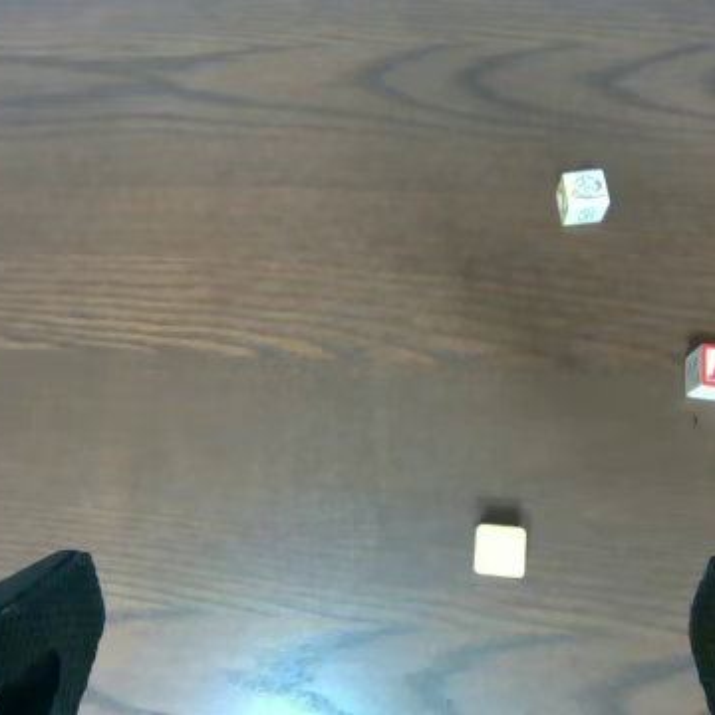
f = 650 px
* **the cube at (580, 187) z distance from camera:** 47cm
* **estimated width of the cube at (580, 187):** 3cm
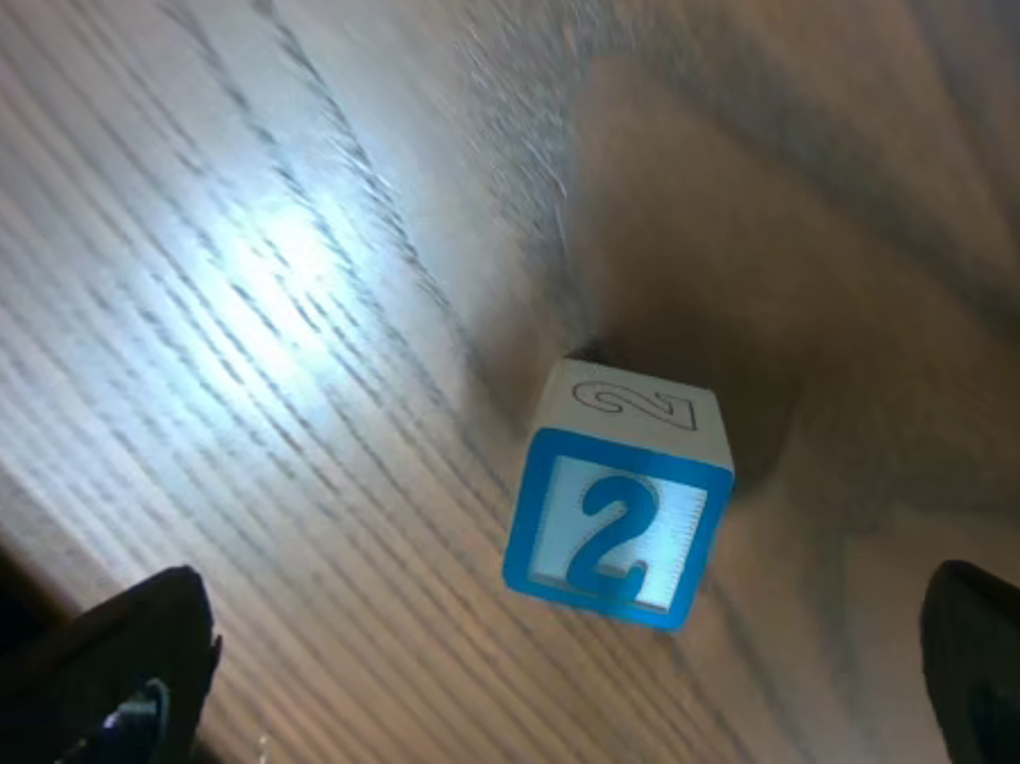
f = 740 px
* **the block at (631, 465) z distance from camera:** 10cm
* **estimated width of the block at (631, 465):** 3cm
